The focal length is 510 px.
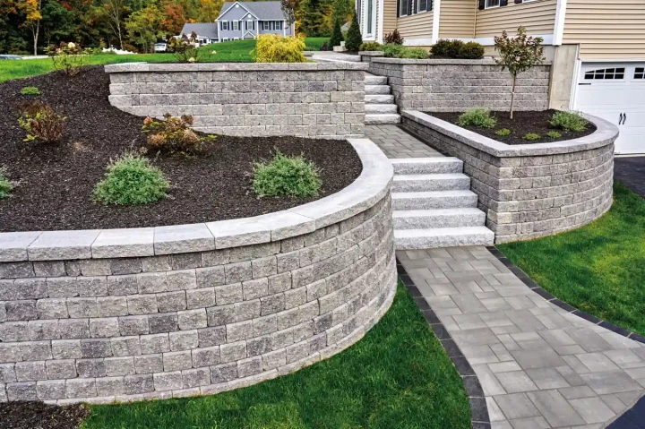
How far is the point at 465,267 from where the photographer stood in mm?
6590

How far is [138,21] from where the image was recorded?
136 feet

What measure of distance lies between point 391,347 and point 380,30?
1729cm

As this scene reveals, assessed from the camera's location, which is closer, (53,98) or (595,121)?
(53,98)

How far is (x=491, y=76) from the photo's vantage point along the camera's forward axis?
11.1 metres

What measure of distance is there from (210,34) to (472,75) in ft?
193

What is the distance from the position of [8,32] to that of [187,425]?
46342 millimetres

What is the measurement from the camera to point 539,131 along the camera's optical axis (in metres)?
9.03

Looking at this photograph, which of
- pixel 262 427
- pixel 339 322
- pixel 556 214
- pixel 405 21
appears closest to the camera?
pixel 262 427

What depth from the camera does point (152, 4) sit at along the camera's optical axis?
145ft

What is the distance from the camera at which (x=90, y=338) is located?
393 cm

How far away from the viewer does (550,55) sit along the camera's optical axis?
11188 millimetres

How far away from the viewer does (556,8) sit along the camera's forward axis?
1089cm

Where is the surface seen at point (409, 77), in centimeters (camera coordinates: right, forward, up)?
(189, 1098, 297)

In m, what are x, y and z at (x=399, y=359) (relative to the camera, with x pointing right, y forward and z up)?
(0.71, 4.62, -1.32)

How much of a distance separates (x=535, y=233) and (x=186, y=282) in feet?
18.0

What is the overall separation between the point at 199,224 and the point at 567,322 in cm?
389

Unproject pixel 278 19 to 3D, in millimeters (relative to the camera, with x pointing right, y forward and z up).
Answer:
(-5375, 61375, 23672)

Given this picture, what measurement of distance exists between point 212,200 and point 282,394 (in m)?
2.13

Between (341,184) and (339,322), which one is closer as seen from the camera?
(339,322)

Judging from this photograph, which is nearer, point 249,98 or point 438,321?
point 438,321

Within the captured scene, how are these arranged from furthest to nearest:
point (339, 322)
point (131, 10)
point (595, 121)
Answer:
point (131, 10) → point (595, 121) → point (339, 322)

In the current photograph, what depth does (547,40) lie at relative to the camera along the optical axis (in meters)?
11.2
